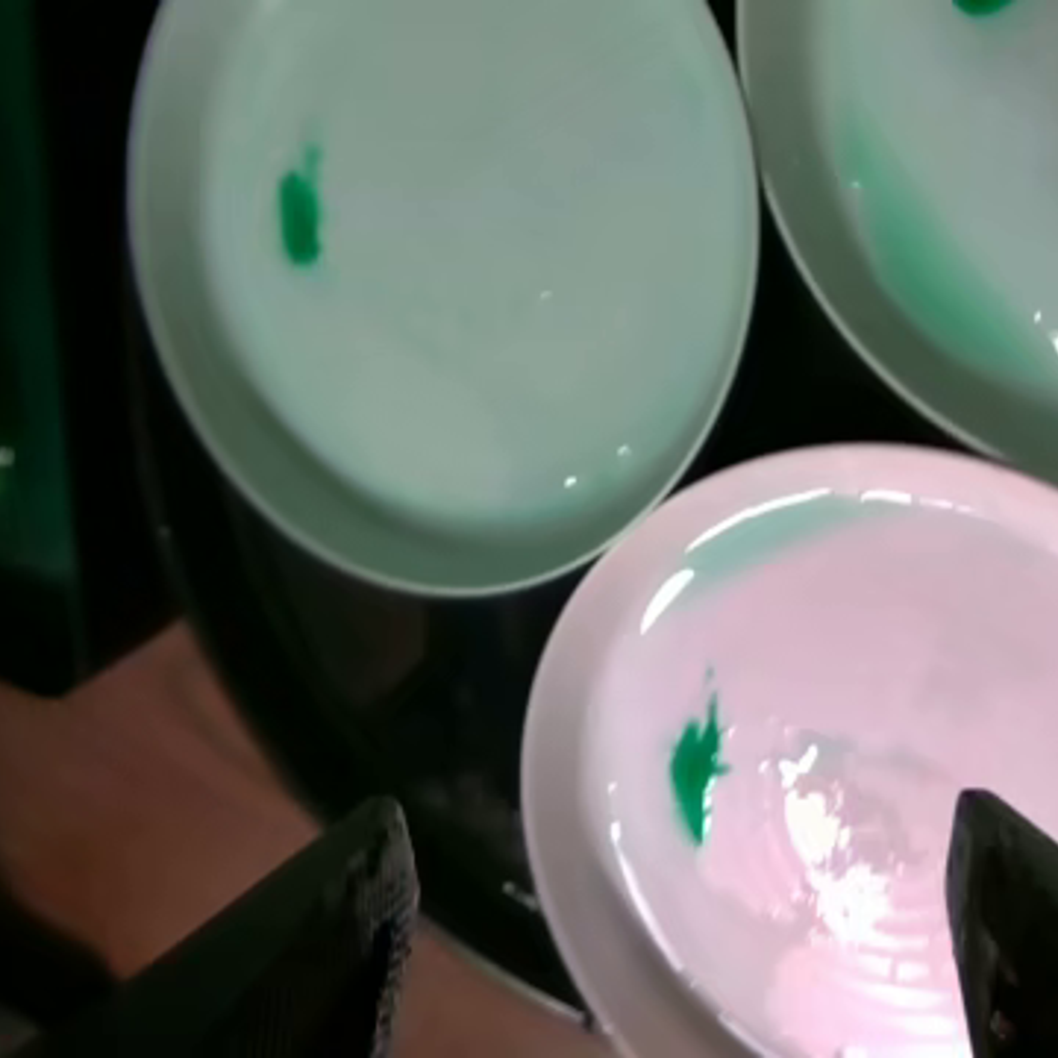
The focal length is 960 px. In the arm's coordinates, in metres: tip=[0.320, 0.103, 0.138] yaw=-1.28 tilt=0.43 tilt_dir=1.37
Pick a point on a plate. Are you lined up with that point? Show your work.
Plate: at (877, 633)
Spot straight below the gripper: (889, 555)
Gap right in the picture ≈ -0.003 m
Gap up in the picture ≈ -0.020 m
Picture right, in the arm's axes = (cos(yaw), sin(yaw)) = (cos(-1.28), sin(-1.28)) = (0.287, -0.958)
Picture up, in the arm's axes = (-sin(yaw), cos(yaw)) = (0.958, 0.287)
Move = gap right × picture right + gap up × picture up = -0.003 × (0.287, -0.958) + (-0.020) × (0.958, 0.287) = (-0.020, -0.003) m
Goal = tip + move = (0.320, 0.103) + (-0.020, -0.003) = (0.300, 0.100) m
Length of the move = √((-0.020)² + (-0.003)²) = 0.02022 m
Lined up (within 0.02 m)? 0.02022 ≥ 0.02, so no
